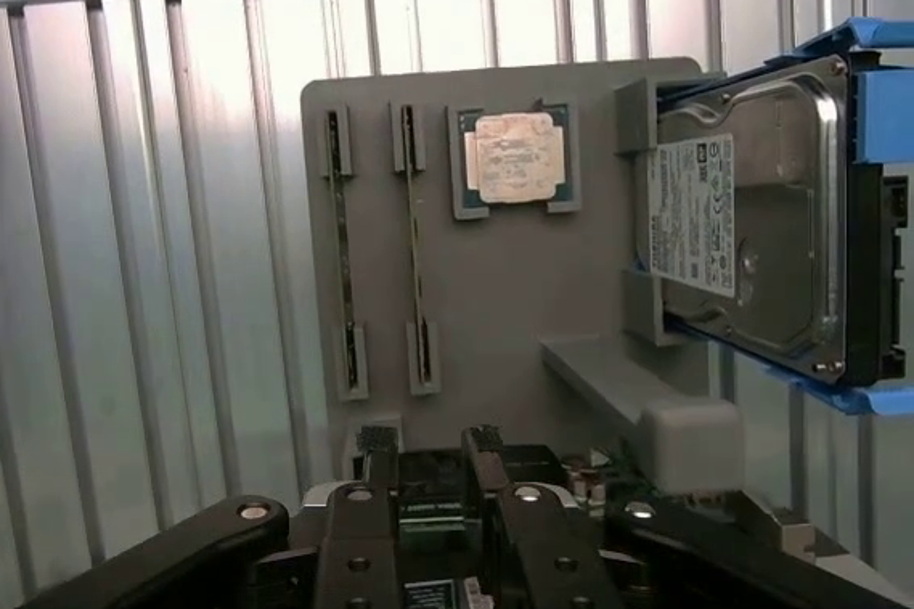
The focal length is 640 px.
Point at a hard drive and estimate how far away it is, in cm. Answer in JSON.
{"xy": [770, 238], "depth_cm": 21.5}
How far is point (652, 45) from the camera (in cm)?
33.0
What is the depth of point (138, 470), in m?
0.343
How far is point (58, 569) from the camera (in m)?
0.347
